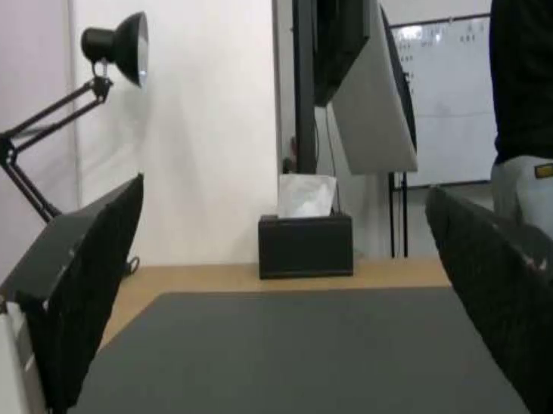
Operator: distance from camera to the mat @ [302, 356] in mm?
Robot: 460 millimeters
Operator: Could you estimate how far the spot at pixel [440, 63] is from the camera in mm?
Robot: 2764 millimeters
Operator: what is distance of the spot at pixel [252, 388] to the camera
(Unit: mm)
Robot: 400 millimeters
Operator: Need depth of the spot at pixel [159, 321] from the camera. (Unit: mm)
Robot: 571 millimeters
